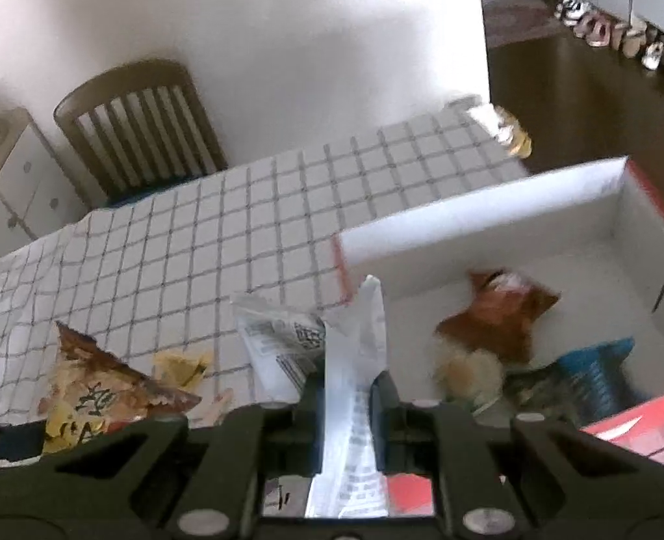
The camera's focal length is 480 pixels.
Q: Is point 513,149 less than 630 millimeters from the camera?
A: no
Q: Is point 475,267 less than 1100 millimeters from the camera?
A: yes
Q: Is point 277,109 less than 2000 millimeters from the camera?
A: yes
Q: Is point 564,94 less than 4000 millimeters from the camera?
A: yes
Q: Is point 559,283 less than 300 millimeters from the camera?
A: no
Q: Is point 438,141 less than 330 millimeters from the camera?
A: no
